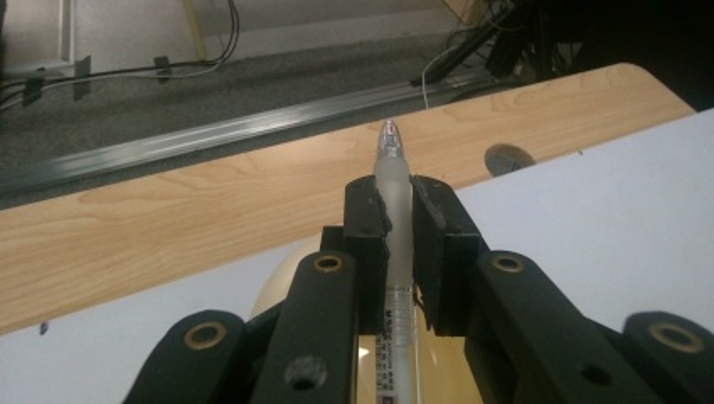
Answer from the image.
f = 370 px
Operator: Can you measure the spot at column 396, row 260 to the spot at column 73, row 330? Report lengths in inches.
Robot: 8.2
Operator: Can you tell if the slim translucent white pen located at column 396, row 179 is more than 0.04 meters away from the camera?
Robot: Yes
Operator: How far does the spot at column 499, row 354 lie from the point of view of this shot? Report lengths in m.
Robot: 0.067
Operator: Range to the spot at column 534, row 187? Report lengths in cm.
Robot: 28.7
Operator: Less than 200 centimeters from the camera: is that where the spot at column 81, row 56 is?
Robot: Yes
